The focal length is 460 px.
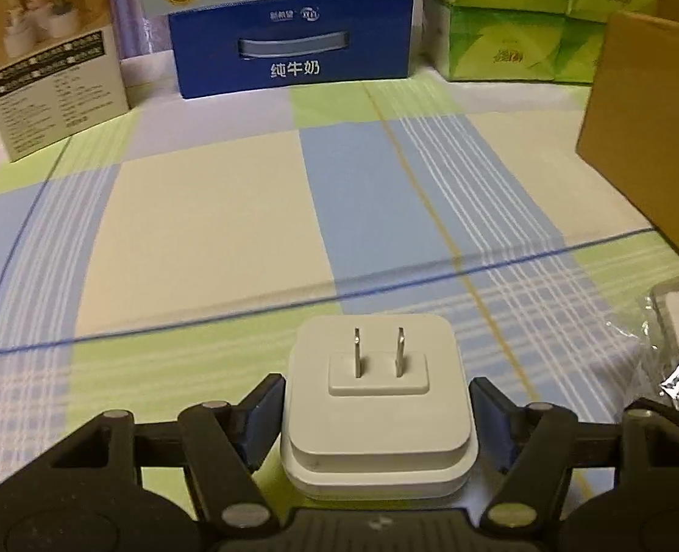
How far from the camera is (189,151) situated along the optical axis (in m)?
0.323

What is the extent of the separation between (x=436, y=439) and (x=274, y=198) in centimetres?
20.4

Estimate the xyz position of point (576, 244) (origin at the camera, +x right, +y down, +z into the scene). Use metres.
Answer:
(0.144, -0.020, 0.257)

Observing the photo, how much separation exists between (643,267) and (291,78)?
0.323 meters

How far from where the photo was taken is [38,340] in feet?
0.686

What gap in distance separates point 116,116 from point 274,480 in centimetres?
34.3

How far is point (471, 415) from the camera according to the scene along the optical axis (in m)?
0.119

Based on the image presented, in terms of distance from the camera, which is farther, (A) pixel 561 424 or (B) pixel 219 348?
(B) pixel 219 348

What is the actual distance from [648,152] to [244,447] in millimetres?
301

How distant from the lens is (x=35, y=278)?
0.238 metres

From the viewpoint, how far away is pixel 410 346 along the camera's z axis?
0.140 metres

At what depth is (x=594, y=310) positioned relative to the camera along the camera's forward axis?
221 millimetres

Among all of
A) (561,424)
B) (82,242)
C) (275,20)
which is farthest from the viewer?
(275,20)

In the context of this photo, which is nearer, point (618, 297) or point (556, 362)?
point (556, 362)

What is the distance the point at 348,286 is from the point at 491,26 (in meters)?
0.303

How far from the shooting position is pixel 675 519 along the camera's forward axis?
47 mm

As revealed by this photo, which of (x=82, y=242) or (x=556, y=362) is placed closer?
(x=556, y=362)

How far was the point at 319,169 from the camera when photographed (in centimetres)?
30.5

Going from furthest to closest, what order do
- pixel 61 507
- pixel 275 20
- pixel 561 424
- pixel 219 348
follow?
1. pixel 275 20
2. pixel 219 348
3. pixel 561 424
4. pixel 61 507

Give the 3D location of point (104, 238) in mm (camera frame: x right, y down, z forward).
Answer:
(-146, -23, 260)

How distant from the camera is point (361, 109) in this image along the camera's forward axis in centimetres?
36.3

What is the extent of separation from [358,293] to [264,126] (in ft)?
0.594

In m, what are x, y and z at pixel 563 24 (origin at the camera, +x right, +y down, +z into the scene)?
(0.212, -0.252, 0.370)
